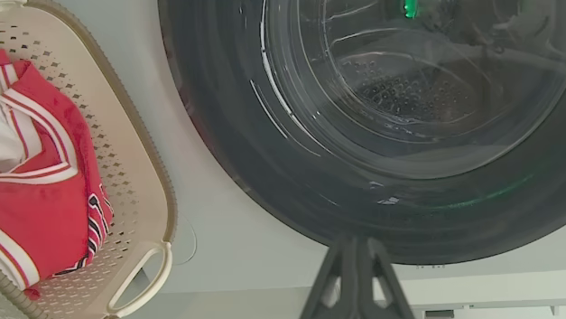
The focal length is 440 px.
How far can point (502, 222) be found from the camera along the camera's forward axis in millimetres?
444

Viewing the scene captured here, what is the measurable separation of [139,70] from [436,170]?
0.346 meters

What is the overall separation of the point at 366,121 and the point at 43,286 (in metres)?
0.365

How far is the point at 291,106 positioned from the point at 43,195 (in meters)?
0.256

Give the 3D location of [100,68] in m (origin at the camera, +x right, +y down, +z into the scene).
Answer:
(-0.187, -0.094, 0.500)

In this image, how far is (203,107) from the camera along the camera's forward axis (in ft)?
1.549

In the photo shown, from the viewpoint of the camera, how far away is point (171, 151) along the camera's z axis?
549 millimetres

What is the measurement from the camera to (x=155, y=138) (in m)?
0.546

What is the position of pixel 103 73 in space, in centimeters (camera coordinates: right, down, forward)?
(-18.5, -8.9, 50.2)

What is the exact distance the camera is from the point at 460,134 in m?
0.478

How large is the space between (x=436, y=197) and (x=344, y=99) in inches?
5.98

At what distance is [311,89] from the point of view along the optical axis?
19.94 inches

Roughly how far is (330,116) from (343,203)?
0.334 ft

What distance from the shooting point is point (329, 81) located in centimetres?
50.5

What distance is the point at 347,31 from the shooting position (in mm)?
489

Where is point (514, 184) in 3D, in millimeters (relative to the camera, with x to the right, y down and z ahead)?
(248, 26, 442)

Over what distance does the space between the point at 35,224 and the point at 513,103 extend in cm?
48.4

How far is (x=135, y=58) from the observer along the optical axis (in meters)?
0.510
